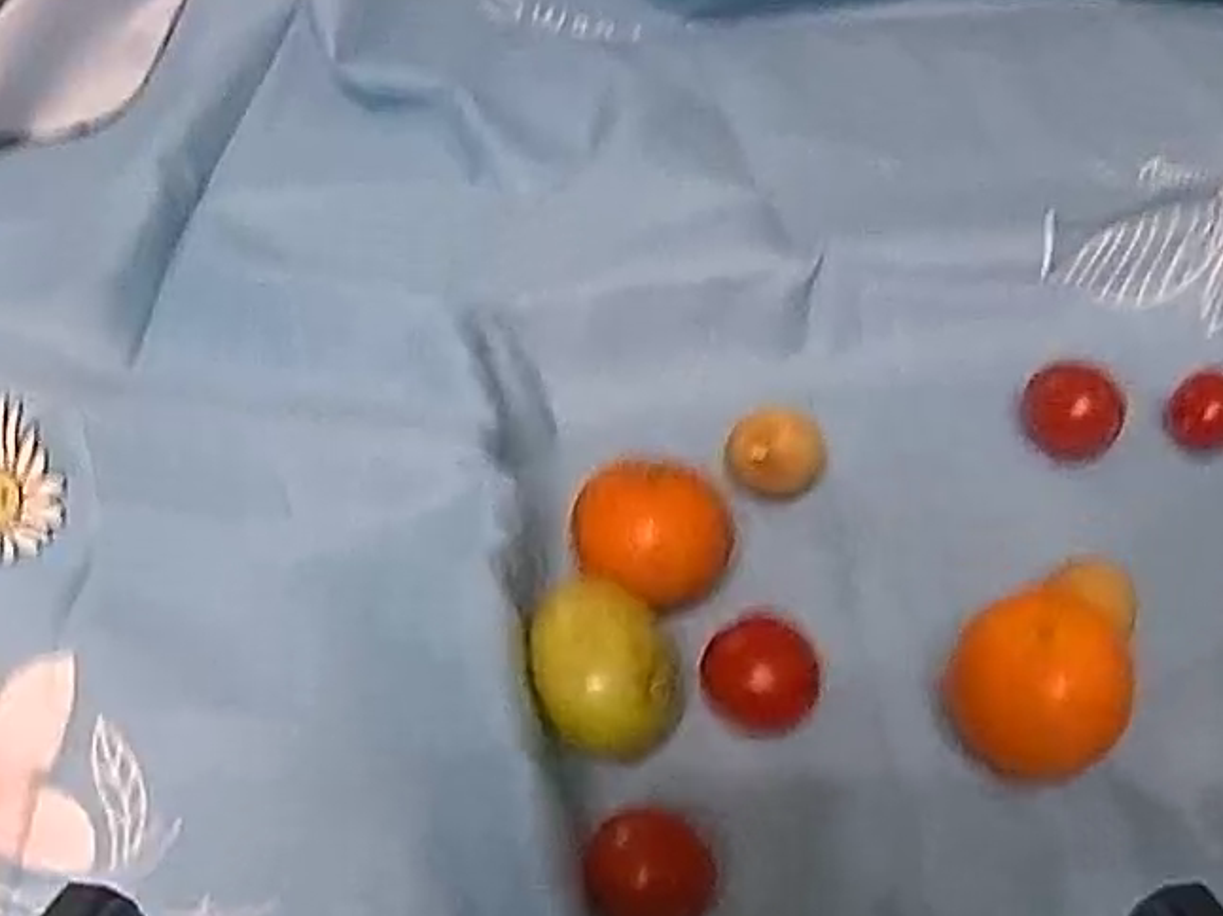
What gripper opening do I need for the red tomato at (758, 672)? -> Around 28 mm.
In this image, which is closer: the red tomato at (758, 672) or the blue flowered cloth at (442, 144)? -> The red tomato.
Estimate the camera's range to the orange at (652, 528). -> Around 288 mm.
